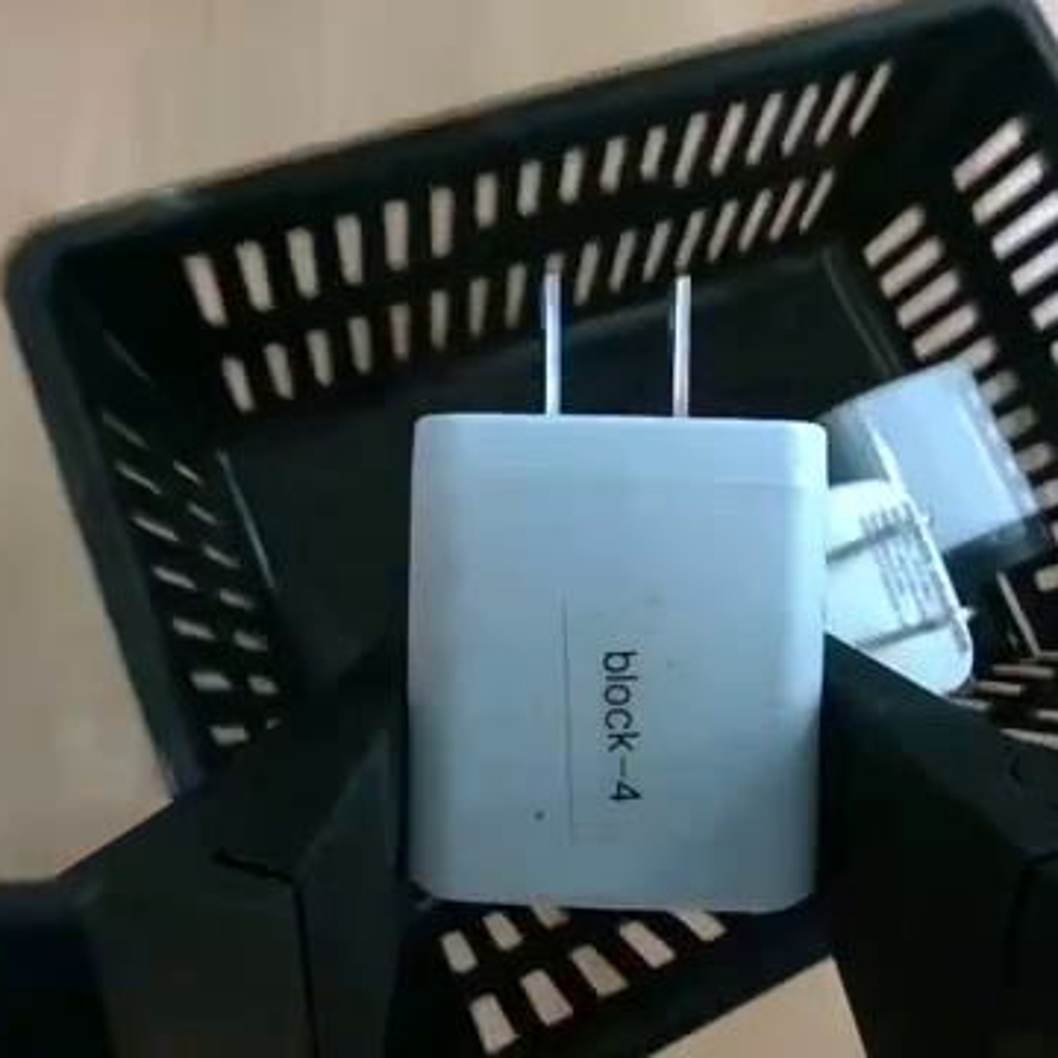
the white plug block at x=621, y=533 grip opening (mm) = 39
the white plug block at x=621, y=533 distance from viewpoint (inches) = 3.5
